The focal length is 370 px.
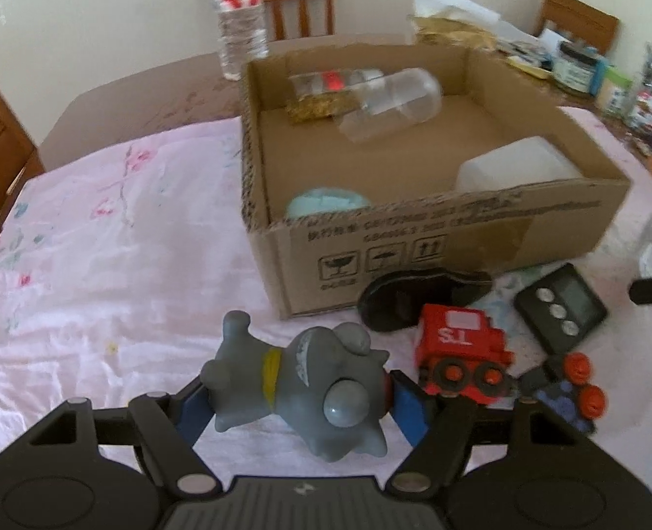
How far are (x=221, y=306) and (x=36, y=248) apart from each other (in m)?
0.206

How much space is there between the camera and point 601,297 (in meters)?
0.214

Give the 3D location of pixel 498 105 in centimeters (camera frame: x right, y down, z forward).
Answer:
(17.8, -16.5, 32.0)

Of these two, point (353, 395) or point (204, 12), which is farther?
point (204, 12)

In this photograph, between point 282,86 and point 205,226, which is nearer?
point 205,226

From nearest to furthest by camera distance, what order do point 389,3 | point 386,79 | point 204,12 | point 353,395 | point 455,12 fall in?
point 353,395, point 386,79, point 455,12, point 204,12, point 389,3

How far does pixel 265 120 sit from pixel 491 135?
22.0cm

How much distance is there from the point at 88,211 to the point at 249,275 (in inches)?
7.19

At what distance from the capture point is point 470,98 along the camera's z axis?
1.204 feet

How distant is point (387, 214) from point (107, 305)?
0.189 m

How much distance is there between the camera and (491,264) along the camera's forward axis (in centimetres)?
20.9

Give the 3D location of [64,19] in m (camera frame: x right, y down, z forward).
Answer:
(-0.836, -0.839, 0.761)

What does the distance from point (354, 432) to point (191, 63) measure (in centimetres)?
60.1

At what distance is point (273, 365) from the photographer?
12.6cm

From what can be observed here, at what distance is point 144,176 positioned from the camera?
11.89 inches

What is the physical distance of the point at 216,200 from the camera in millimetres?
275

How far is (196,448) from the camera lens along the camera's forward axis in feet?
0.530

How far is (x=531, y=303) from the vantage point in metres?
0.203

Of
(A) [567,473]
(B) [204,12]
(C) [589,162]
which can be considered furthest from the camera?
(B) [204,12]

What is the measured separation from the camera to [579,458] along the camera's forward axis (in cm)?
5.6

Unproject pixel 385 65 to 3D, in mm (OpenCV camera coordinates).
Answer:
(64, -206, 334)

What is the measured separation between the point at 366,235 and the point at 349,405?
8.1cm

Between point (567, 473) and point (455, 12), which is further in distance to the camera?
point (455, 12)
